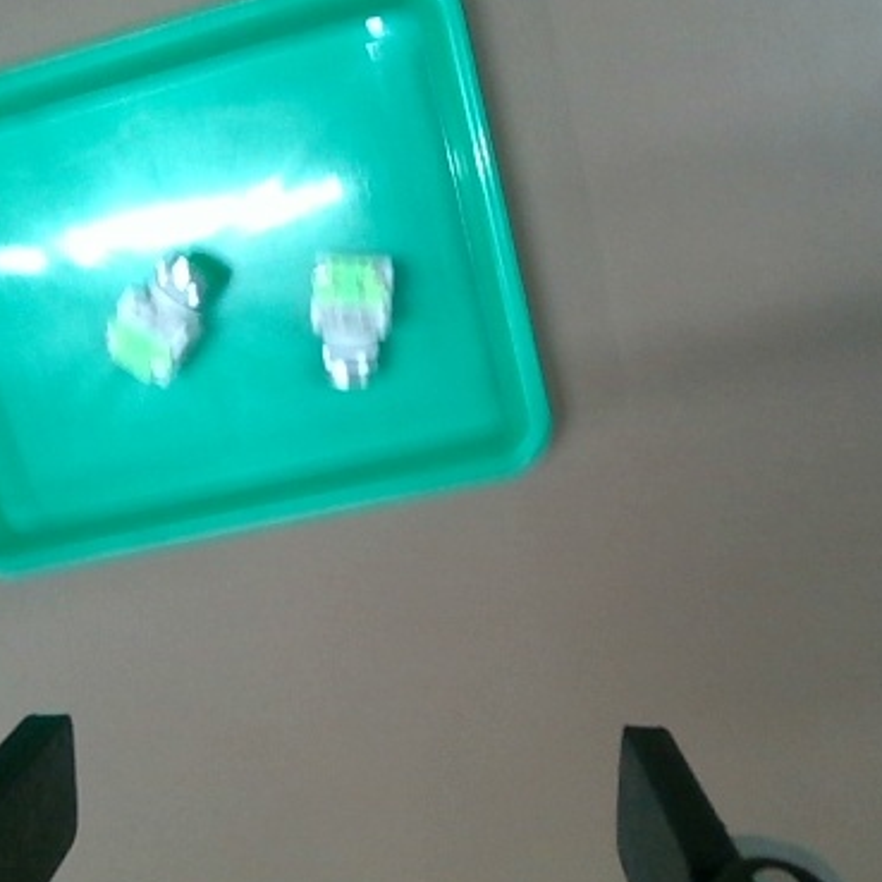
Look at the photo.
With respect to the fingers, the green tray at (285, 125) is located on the left.
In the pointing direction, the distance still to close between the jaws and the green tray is thirty-two centimetres.
